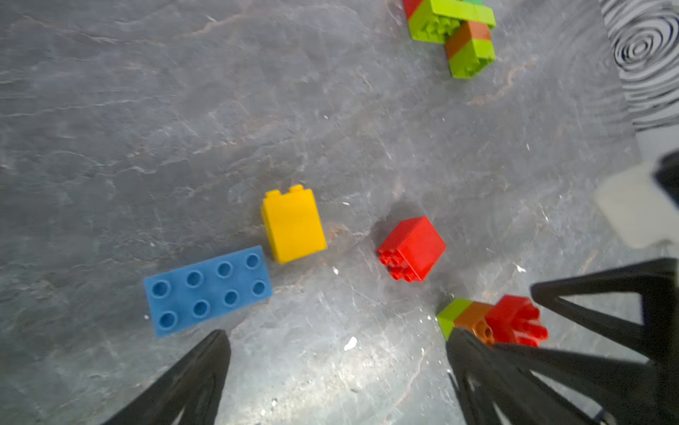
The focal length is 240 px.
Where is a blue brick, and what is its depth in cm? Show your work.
Position in the image: (201, 291)
Opposite edges: (200, 262), (216, 316)
Size in the image = √((216 − 200)² + (316 − 262)²) = 56 px
Actual size ≈ 3.1 cm
Distance from the camera = focal length × actual size / size in the image = 240 × 3.1 / 56 = 13.3 cm
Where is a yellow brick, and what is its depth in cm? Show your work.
Position in the image: (291, 217)
Opposite edges: (266, 230), (318, 216)
Size in the image = √((318 − 266)² + (230 − 216)²) = 54 px
Actual size ≈ 3.4 cm
Distance from the camera = focal length × actual size / size in the image = 240 × 3.4 / 54 = 15.1 cm
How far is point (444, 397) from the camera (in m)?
0.21
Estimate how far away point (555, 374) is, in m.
0.13
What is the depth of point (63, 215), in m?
0.14
